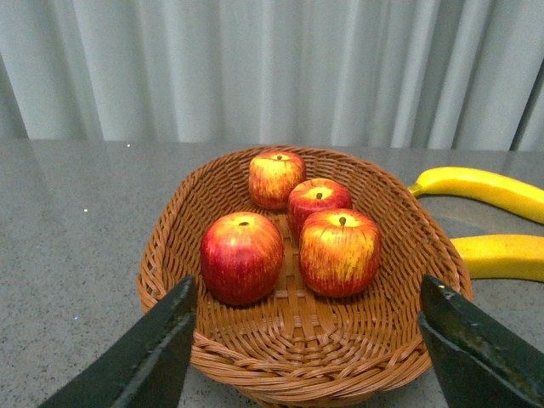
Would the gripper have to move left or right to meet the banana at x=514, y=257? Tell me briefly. Pretty sure it's right.
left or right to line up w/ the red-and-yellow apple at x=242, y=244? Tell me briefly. The red-and-yellow apple at x=242, y=244? left.
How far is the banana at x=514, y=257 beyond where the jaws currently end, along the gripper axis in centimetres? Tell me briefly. Something like 17.9 centimeters.
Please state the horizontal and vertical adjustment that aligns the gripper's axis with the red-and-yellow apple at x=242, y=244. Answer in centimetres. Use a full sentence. Move the gripper 3.1 centimeters to the left and 8.2 centimeters down.
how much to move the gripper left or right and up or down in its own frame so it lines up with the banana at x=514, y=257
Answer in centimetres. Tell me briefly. You'd move 22.5 centimeters to the right and 13.2 centimeters down.
